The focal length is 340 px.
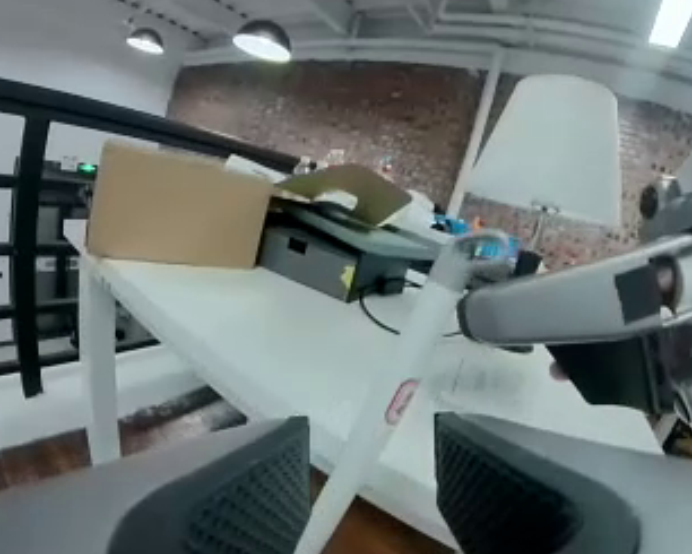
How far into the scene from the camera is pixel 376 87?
135.00 inches

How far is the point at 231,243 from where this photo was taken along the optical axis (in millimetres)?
458

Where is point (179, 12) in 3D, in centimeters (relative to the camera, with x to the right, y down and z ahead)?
(-268.0, -411.0, 422.6)

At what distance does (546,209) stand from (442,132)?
3.049 metres

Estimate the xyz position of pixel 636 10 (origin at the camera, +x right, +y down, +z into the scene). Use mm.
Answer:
(2317, -2125, 1720)

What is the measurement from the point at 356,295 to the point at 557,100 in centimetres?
36.6

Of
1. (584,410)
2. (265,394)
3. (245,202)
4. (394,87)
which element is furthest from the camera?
(394,87)

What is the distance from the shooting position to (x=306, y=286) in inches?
19.11

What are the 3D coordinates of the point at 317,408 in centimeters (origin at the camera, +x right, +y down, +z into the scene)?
(-2.0, 9.1, 23.0)

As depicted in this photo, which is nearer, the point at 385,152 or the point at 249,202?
the point at 249,202

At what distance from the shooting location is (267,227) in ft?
1.727

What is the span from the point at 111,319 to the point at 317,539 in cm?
52.7

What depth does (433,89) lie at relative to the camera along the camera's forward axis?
310.0 centimetres

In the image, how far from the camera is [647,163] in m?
2.152

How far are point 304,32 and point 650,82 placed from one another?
408.8 cm

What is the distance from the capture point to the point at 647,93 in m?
2.057

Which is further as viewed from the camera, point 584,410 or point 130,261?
point 130,261

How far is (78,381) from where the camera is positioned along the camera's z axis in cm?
97.6

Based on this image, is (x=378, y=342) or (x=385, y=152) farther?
(x=385, y=152)

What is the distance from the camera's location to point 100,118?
2.479 feet

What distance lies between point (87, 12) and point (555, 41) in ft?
20.533

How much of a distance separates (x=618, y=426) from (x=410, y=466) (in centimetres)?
25.6

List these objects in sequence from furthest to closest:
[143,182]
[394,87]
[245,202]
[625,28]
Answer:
[394,87] → [625,28] → [245,202] → [143,182]
